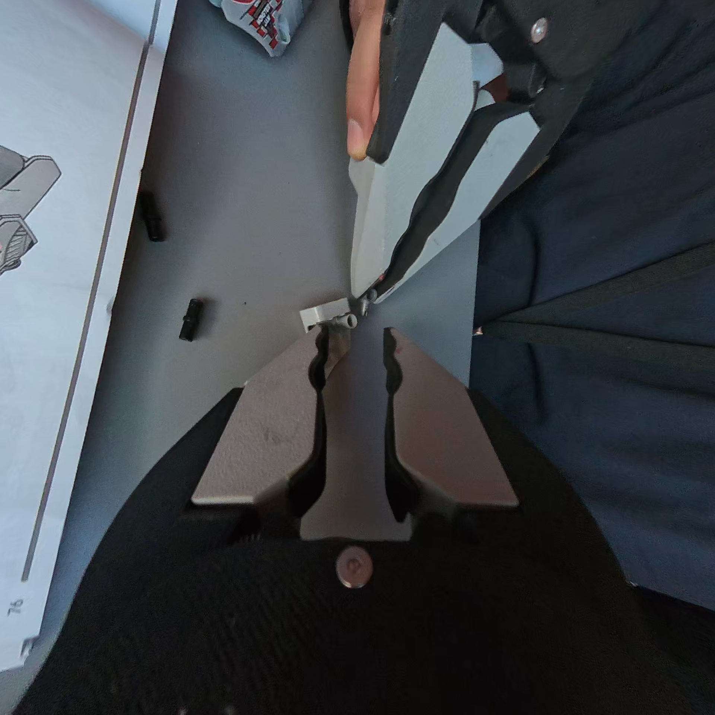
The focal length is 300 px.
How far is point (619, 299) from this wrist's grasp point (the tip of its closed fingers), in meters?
0.21

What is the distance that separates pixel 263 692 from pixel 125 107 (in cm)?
14.2

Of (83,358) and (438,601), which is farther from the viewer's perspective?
(83,358)

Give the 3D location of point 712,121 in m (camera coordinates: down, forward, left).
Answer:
(-0.173, 0.220, -0.261)

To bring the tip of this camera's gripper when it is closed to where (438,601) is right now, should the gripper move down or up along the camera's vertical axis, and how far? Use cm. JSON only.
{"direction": "down", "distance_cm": 5.2}

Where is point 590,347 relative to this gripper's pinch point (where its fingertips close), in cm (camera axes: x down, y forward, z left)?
(0.7, 7.9, -18.0)

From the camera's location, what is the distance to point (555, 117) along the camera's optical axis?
0.413 ft

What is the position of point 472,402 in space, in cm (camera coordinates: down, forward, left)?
(1.3, 9.0, -3.4)

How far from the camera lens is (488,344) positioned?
275 mm

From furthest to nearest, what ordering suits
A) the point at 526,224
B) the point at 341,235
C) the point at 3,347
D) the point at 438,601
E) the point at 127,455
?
the point at 526,224 → the point at 341,235 → the point at 127,455 → the point at 3,347 → the point at 438,601

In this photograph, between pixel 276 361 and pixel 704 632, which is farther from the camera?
pixel 704 632

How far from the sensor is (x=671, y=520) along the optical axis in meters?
0.20

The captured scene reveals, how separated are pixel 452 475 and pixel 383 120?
11.5 centimetres

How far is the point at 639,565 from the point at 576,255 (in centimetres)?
23.2

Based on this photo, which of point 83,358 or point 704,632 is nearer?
point 83,358

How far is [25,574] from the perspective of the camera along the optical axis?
0.271 feet

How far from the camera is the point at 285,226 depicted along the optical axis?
0.472 ft

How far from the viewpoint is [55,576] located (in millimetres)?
93

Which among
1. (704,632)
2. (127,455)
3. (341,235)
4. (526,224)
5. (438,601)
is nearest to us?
(438,601)

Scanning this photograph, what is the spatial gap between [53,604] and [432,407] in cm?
13.2

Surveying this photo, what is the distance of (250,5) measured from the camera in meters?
0.12

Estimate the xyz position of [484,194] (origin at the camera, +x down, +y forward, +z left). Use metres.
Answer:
(-0.074, 0.137, -0.058)

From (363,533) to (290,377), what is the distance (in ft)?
0.41

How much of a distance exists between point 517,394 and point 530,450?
207mm

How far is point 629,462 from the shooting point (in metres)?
0.21

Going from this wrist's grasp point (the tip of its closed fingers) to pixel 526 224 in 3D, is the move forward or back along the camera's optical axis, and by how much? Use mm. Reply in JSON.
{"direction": "forward", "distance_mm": 128}

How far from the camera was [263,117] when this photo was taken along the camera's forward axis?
0.14 m
